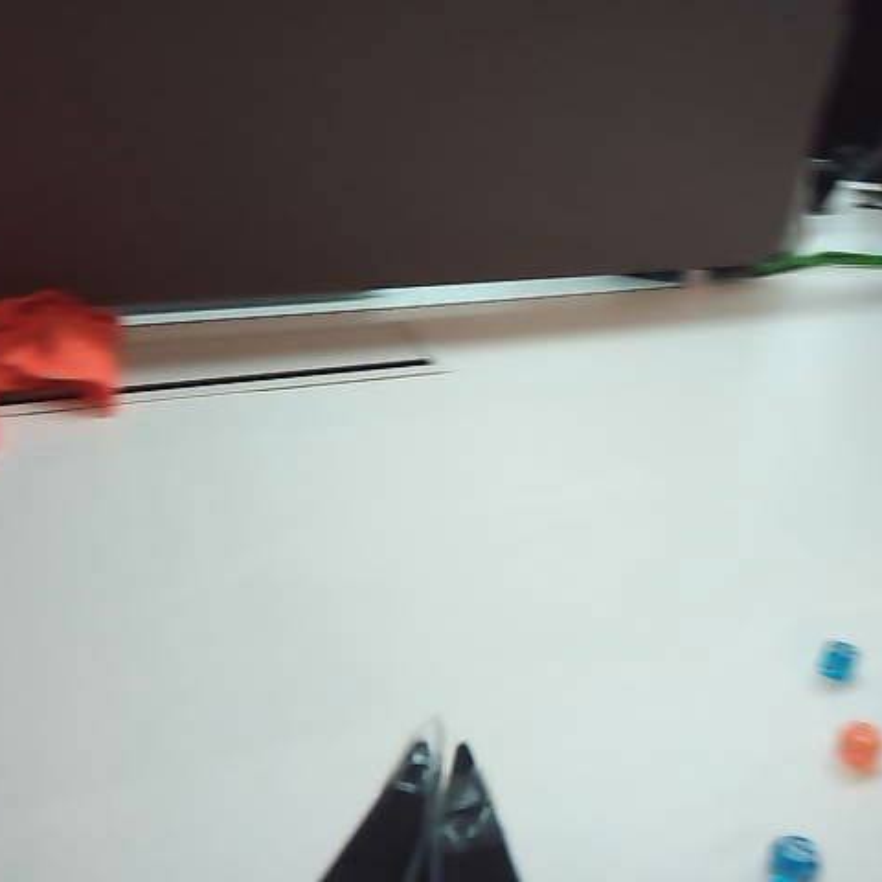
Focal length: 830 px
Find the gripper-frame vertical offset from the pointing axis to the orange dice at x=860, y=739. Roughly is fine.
Down by 16 cm.
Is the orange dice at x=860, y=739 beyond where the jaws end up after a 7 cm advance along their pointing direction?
Yes.
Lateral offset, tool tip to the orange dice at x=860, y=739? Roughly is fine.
Right by 13 cm.
